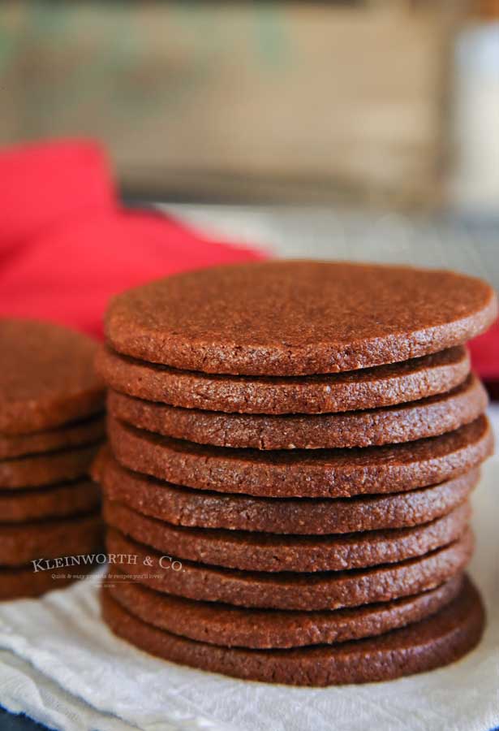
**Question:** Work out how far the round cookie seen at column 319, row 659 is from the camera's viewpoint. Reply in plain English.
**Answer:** That's 28.5 cm.

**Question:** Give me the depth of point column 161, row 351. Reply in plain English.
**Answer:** The depth is 27.8 cm.

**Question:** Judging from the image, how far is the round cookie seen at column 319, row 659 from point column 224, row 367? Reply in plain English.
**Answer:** 6.0 cm or so.

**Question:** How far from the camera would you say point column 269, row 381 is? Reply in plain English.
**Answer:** I'd estimate 27.2 cm.

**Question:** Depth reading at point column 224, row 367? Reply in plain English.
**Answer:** The depth is 27.2 cm.

